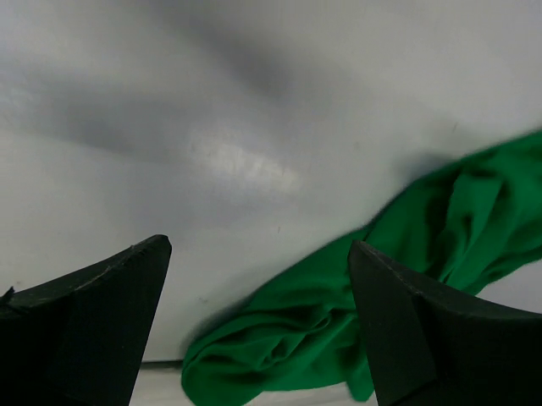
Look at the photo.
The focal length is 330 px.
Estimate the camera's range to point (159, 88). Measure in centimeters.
about 14.9 cm
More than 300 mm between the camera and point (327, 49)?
nope
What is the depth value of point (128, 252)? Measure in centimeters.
about 12.0 cm
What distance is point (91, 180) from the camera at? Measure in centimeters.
about 16.5 cm
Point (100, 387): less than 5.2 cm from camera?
nope
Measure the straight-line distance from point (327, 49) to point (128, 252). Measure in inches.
about 5.2 in
